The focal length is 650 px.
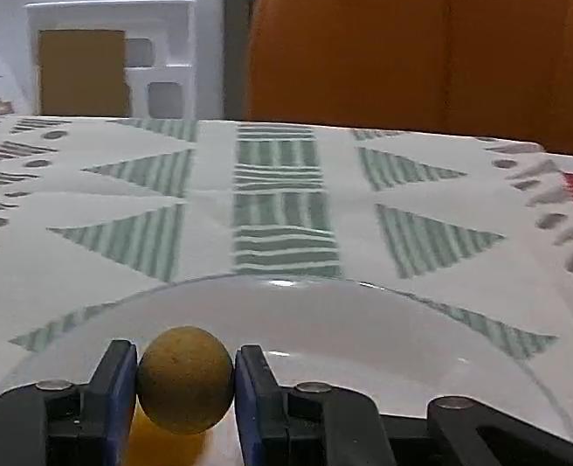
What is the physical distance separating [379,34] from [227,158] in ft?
1.096

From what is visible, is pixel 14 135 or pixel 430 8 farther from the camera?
pixel 430 8

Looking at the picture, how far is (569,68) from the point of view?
2.305 ft

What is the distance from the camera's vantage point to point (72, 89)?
1672mm

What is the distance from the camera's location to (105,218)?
1.223ft

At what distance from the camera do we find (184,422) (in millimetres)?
125

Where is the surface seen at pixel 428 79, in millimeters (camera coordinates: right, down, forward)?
(168, -176, 735)

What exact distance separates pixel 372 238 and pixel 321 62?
0.347 meters

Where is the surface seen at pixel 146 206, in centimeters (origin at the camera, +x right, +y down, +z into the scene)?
(-8.4, -1.6, 38.6)

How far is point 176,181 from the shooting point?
1.360 feet

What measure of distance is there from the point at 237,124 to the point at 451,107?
35.5 cm

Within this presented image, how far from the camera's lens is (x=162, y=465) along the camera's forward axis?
20.8 centimetres

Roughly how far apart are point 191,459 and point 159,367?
4.05 inches

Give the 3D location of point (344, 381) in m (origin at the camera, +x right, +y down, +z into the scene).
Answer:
(0.024, 0.059, 0.256)

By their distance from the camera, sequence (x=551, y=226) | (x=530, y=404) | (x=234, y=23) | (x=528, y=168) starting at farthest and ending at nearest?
(x=234, y=23) → (x=528, y=168) → (x=551, y=226) → (x=530, y=404)

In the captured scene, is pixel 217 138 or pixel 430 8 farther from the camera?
pixel 430 8

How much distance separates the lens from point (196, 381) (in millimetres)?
124

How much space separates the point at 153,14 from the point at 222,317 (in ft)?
4.949

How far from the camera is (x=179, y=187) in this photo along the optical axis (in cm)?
40.9

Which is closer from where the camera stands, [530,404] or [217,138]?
[530,404]

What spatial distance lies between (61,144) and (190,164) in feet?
0.345

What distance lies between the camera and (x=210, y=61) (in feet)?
5.564

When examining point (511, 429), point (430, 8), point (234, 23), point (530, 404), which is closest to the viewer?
point (511, 429)
